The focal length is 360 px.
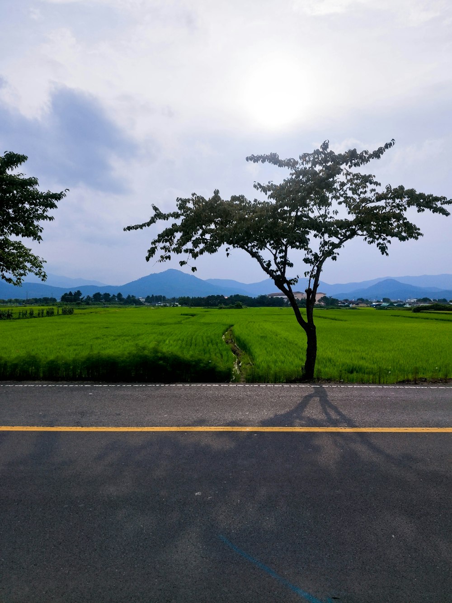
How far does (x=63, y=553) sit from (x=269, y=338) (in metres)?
16.9

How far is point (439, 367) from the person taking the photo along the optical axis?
11.1m

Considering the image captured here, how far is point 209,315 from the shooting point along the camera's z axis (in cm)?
4394

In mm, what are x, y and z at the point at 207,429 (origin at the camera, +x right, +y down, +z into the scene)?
(-264, 1849, 5180)

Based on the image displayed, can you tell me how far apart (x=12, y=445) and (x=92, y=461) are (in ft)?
4.04

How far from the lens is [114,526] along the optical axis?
3.03 metres

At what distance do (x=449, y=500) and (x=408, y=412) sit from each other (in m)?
2.77

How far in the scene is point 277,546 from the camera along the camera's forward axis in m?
2.81

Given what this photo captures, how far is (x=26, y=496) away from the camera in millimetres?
3463

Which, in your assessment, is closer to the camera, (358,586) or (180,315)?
(358,586)

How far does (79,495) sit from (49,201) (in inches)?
350

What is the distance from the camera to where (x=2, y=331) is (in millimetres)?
25703

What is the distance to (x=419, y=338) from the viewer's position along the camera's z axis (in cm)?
2058

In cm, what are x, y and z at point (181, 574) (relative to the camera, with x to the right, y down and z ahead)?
(-31, 192, 253)

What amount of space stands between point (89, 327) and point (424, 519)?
92.2 ft

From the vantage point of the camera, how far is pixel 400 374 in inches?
380

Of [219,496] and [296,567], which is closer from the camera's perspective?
[296,567]

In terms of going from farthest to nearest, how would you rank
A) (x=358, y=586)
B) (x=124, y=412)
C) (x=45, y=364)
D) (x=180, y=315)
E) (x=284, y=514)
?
(x=180, y=315) > (x=45, y=364) > (x=124, y=412) > (x=284, y=514) > (x=358, y=586)

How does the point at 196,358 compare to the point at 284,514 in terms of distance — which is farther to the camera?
the point at 196,358

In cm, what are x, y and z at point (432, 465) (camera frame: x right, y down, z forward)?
(237, 188, 414)

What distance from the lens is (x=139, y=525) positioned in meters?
3.03

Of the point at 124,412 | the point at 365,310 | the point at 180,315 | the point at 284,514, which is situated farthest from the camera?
the point at 365,310

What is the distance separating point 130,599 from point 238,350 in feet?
48.9
